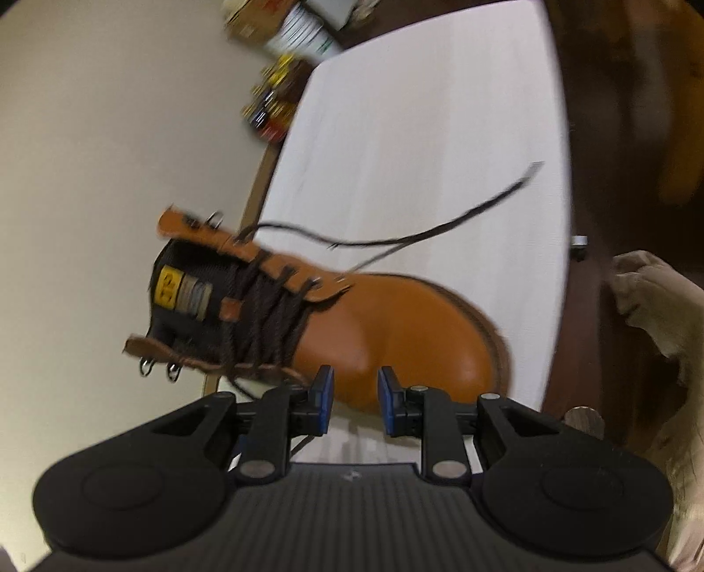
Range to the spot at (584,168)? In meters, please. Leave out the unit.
0.755

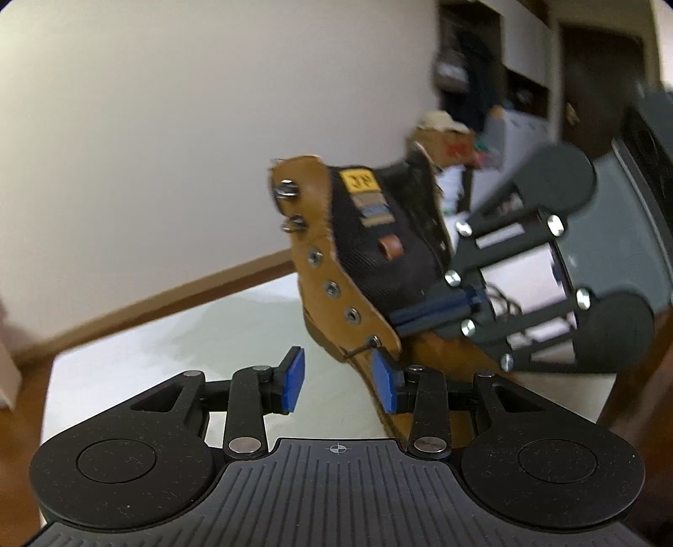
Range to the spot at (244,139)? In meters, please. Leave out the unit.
1.451

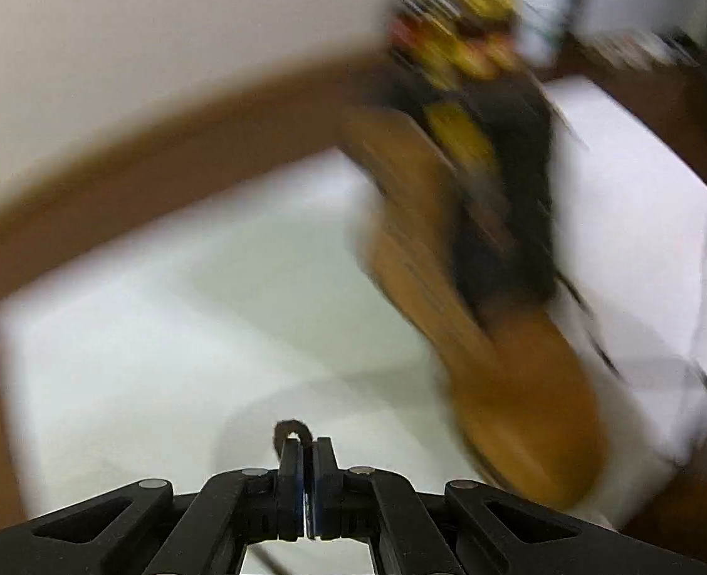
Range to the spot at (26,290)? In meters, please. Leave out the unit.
1.334

